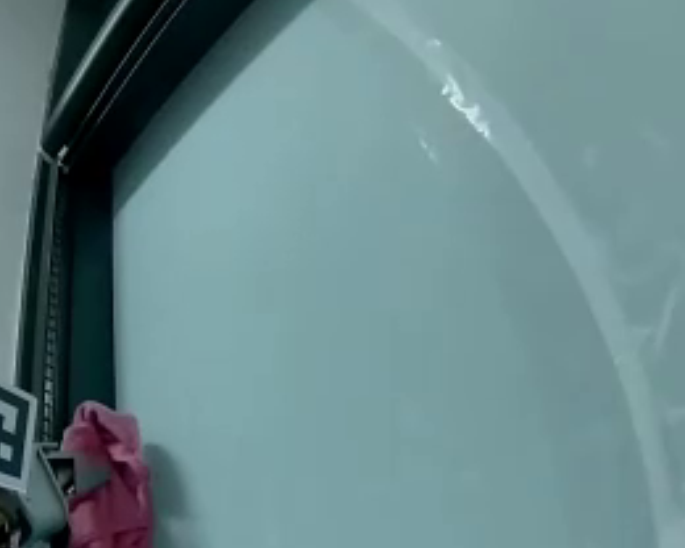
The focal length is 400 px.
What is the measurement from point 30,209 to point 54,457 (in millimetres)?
448

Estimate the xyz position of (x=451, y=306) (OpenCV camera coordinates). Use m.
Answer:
(0.057, 0.016, 0.226)

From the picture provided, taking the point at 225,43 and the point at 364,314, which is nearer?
the point at 364,314

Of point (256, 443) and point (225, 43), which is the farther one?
point (225, 43)

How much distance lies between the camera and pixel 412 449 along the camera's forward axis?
0.21m

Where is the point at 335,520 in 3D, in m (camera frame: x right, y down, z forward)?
(0.007, 0.134, 0.206)

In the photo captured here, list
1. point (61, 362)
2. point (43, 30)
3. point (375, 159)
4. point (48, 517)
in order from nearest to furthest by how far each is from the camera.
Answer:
point (48, 517) → point (375, 159) → point (61, 362) → point (43, 30)

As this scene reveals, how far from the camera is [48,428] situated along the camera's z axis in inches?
11.34

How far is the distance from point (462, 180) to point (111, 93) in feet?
1.39

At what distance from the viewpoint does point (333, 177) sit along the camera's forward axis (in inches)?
11.85

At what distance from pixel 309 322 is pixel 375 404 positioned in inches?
2.82

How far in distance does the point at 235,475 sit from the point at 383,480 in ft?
0.36

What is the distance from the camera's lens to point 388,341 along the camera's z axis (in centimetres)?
23.6

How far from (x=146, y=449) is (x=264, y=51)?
0.41m

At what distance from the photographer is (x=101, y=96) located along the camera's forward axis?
44.0 centimetres

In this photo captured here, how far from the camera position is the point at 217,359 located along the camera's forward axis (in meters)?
0.30

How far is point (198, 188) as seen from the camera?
15.50 inches

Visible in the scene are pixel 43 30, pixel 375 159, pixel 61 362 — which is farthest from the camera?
pixel 43 30

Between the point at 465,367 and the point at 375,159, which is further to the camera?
the point at 375,159

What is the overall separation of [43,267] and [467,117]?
440 millimetres

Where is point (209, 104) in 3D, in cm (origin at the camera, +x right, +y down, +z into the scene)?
(-12.9, -19.3, 43.2)

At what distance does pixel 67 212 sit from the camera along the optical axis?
441 mm

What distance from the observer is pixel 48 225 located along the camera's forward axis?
415mm
